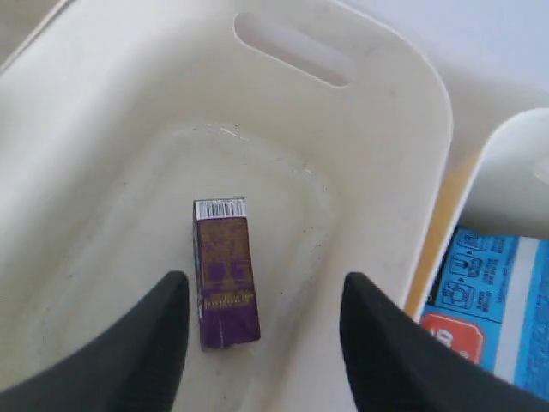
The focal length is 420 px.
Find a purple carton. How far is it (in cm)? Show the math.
Position in the image: (225, 270)
Endpoints: (219, 199), (231, 346)
Size in pixels = sqrt((231 - 219)^2 + (346 - 199)^2) = 147 px
Actual size: about 8.3 cm
Depth = focal length * actual size / size in pixels = 420 * 8.3 / 147 = 23.7 cm
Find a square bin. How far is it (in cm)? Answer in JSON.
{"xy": [411, 129], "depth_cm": 20.4}
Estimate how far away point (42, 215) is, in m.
0.230
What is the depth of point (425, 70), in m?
0.204
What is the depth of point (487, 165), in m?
0.252
